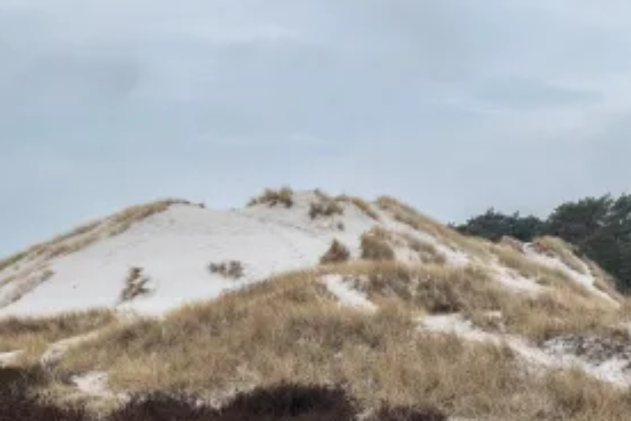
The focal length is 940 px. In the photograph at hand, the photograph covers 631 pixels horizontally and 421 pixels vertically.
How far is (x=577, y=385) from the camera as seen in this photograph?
11313mm

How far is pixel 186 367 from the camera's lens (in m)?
13.9

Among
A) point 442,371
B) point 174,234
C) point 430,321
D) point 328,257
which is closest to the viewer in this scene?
point 442,371

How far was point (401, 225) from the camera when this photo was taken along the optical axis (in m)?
32.0

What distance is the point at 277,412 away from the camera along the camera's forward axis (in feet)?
32.5

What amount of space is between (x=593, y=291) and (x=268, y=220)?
11173 millimetres

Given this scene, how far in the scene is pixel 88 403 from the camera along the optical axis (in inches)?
478

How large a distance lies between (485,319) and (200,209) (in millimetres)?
18749

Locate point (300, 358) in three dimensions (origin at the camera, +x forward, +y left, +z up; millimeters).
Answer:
(13624, 208, -2127)

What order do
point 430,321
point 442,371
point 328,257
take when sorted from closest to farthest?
point 442,371, point 430,321, point 328,257

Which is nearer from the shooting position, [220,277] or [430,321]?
[430,321]

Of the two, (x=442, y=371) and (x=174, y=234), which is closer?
(x=442, y=371)

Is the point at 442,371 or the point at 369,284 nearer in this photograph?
the point at 442,371

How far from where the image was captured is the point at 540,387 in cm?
1144

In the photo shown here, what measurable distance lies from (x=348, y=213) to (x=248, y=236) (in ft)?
14.4

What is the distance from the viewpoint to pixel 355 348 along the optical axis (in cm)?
1378

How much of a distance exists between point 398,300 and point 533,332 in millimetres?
2879

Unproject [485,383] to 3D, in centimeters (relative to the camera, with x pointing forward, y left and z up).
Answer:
(1170, -215, -219)

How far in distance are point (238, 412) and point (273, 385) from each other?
5.23 ft

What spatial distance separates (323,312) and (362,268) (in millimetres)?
3675

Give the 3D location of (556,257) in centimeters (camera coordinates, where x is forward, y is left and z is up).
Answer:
(3519, -917, -176)

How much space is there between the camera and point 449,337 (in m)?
13.8

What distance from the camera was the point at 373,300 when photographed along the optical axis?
17.0 m
